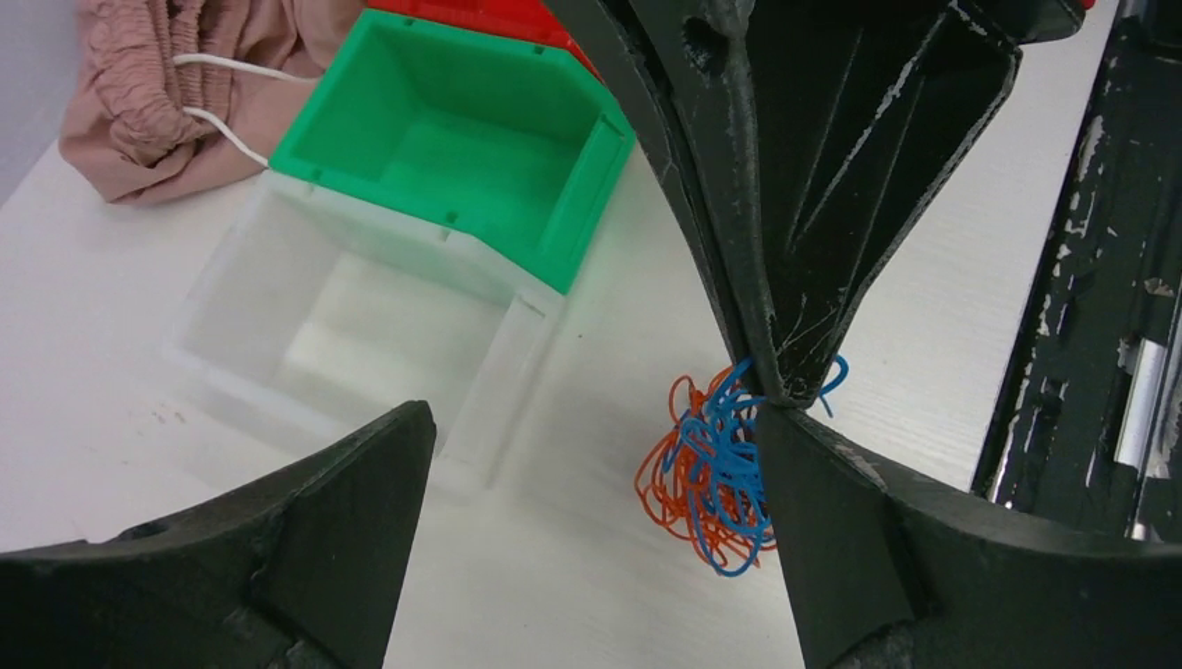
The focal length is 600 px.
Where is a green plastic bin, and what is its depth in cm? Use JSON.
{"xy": [457, 126], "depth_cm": 42.3}
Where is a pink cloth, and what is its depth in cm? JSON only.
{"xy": [149, 154], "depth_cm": 40.6}
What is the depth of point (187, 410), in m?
0.387
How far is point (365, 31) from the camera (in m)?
0.362
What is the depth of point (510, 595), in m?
0.322
